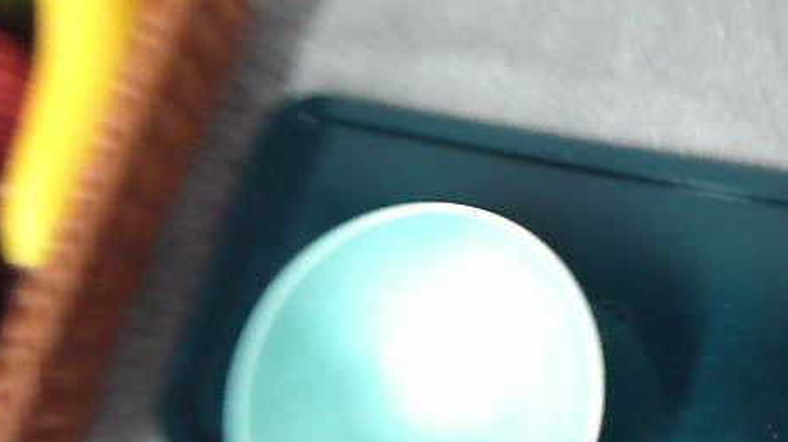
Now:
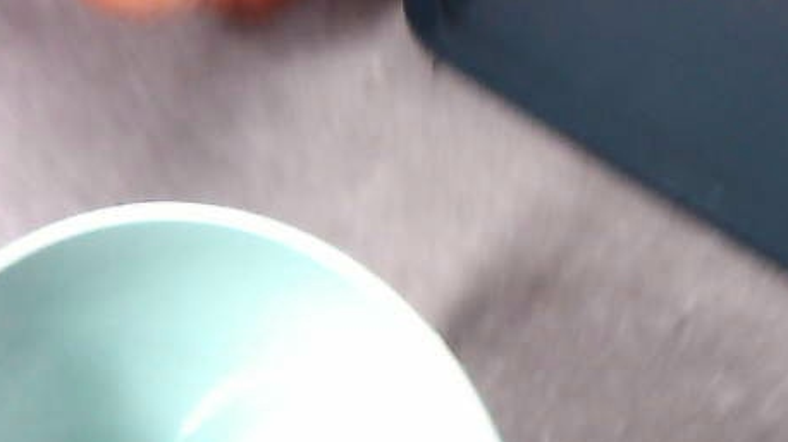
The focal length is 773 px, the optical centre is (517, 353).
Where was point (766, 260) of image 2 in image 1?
out of view
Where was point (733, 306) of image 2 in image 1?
out of view
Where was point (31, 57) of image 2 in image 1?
out of view
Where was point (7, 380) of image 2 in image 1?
out of view
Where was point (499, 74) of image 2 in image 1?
out of view
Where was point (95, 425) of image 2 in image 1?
out of view
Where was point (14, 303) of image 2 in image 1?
out of view
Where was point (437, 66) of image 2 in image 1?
out of view
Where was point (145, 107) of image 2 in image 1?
out of view
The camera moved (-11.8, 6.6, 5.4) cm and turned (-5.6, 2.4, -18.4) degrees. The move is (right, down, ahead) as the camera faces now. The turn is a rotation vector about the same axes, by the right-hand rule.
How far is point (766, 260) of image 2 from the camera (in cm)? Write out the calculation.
In image 1: out of view, so can't triangulate
Estimated depth ≈ 22.5 cm
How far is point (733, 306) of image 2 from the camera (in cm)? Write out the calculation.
In image 1: out of view, so can't triangulate
Estimated depth ≈ 22.6 cm
